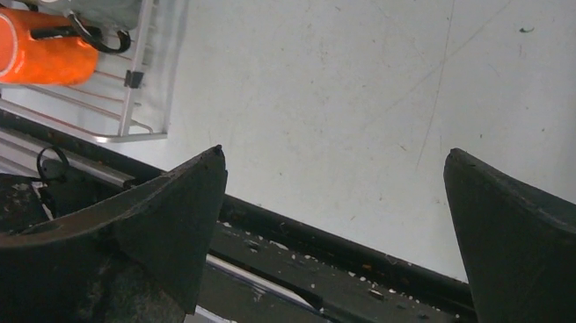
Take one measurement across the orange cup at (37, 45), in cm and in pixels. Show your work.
Physical size ≈ 8.1 cm
Edge pixels: (35, 83), (39, 12)
Size in the image = √((39 - 35)² + (83 - 12)²) = 71 px
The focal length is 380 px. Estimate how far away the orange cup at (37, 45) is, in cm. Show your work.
Distance = focal length · physical size / size in the image = 380 · 8.1 / 71 = 43.4 cm
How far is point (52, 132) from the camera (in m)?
0.586
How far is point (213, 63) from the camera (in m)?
0.469
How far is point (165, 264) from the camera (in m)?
0.096
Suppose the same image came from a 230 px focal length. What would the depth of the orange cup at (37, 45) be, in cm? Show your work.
Distance = focal length · physical size / size in the image = 230 · 8.1 / 71 = 26.2 cm
